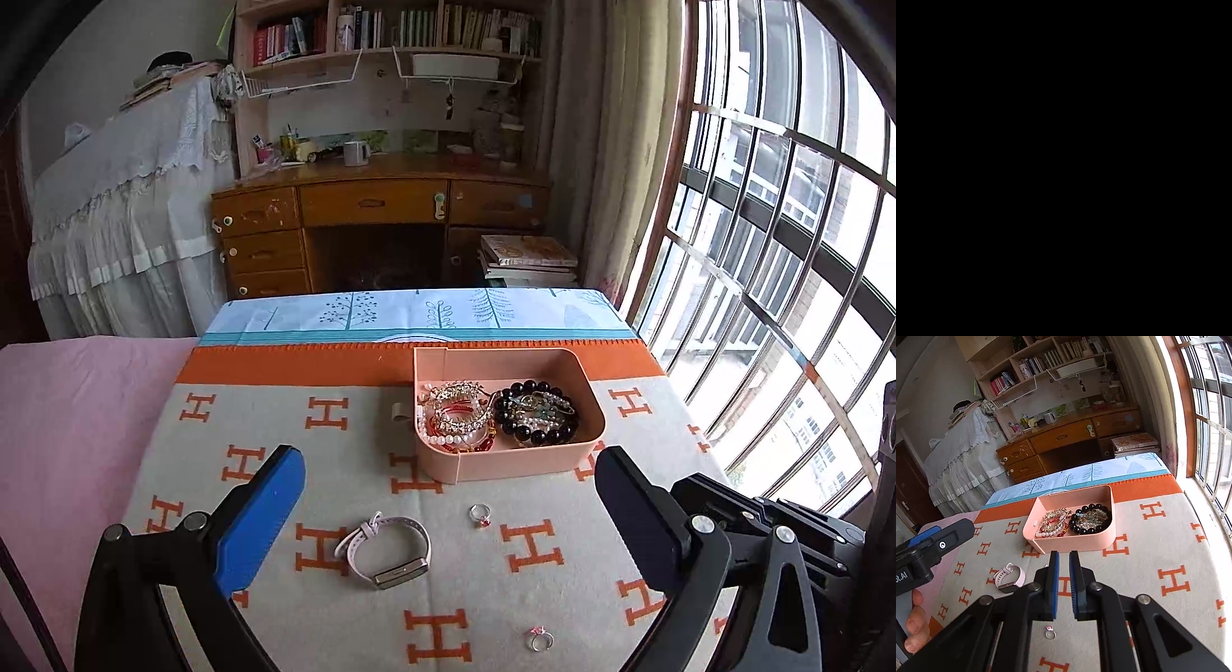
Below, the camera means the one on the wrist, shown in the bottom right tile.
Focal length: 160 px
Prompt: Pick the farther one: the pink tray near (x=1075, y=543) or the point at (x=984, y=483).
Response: The point at (x=984, y=483), I'd say.

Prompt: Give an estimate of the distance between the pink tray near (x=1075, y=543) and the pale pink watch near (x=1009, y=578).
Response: Roughly 15.9cm in a straight line.

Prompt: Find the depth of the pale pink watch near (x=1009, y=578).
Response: It's about 28.7cm away.

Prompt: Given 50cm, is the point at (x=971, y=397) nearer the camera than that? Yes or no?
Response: no

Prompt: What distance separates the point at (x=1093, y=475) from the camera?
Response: Estimated at 45.7cm.

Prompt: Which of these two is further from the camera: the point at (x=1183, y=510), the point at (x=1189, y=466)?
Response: Farther: the point at (x=1189, y=466)

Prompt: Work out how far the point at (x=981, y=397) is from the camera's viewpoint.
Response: About 113.5cm.

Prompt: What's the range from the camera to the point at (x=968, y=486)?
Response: The point at (x=968, y=486) sits about 143.2cm away.

